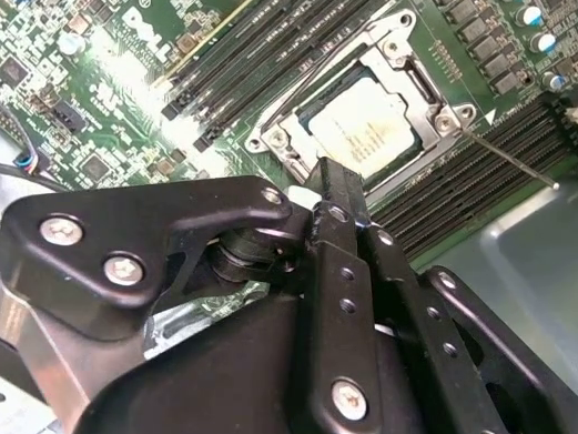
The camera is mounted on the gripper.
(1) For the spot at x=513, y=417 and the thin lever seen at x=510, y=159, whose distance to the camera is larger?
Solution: thin lever seen at x=510, y=159
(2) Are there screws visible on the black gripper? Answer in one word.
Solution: Yes
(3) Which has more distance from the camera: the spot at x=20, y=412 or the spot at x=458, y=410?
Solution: spot at x=20, y=412
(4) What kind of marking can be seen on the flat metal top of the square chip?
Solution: It has small, faint lines of printed text.
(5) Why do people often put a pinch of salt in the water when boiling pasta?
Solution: To season the pasta
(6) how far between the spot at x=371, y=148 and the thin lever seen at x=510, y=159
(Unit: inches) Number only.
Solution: 3.0
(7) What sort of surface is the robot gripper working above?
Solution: It is above a green circuit board fitted with electronic components.
